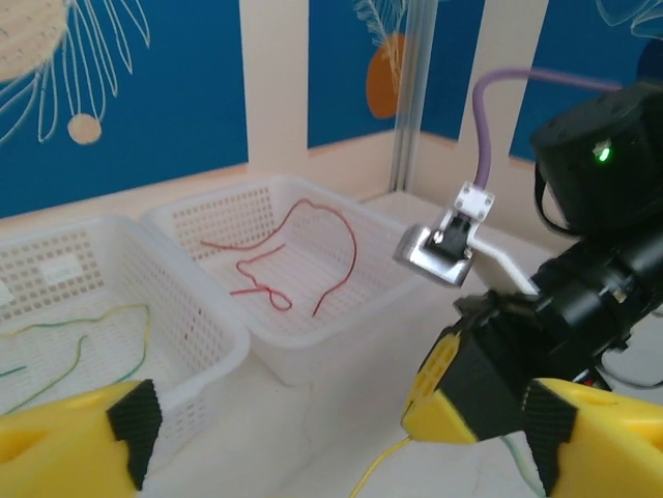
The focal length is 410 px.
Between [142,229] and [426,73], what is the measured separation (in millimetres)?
637

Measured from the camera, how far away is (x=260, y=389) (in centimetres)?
42.8

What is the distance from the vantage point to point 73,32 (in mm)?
448

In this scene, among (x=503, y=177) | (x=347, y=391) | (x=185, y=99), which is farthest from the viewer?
(x=503, y=177)

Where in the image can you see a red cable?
(354, 254)

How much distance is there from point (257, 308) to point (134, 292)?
0.158 metres

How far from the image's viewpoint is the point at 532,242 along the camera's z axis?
2.550 feet

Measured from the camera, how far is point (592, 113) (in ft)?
0.725

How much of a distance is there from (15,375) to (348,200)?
1.471ft

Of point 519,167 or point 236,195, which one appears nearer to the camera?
point 236,195

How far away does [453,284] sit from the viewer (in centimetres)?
23.8

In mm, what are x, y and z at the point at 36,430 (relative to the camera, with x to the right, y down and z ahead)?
(-53, 32, 72)

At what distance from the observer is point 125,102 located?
510 millimetres

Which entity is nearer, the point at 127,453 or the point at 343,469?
the point at 127,453

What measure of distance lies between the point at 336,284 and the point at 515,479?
31.7 centimetres

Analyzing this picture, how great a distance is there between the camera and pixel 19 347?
455 mm

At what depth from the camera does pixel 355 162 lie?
84.9cm

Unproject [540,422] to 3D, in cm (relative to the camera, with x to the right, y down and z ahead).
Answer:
(4.5, 3.8, 8.8)
